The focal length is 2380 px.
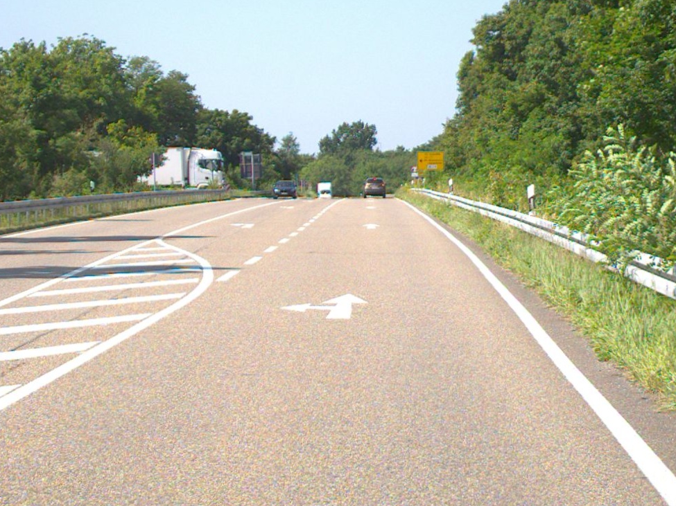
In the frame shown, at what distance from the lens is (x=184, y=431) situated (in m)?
14.0

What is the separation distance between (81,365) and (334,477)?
699 cm

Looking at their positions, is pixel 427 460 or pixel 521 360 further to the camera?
pixel 521 360

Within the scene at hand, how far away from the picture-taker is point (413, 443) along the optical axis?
13531 mm

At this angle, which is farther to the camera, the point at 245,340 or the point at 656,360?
the point at 245,340

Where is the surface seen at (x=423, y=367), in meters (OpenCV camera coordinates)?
(0.67, 0.89, 18.61)

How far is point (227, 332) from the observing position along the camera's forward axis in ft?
73.7

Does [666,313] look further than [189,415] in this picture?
Yes

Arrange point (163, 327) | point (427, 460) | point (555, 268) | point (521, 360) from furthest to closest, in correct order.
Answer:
point (555, 268)
point (163, 327)
point (521, 360)
point (427, 460)

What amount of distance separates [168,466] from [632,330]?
816cm

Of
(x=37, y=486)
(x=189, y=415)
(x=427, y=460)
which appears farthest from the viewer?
(x=189, y=415)

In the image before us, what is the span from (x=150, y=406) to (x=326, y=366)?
3.38 metres

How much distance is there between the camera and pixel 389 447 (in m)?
13.2

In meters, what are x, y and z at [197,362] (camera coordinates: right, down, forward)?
(-1.11, 0.86, 18.83)

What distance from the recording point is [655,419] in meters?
14.7

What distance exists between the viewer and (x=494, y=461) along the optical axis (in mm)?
12565

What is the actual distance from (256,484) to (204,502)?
72cm

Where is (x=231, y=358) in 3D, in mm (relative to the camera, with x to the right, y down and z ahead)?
(-877, 861, 19527)

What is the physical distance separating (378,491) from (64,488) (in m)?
1.51

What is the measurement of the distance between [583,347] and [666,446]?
24.4 ft

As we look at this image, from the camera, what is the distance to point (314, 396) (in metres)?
16.2

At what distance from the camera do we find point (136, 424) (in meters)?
14.4

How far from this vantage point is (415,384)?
17271 millimetres
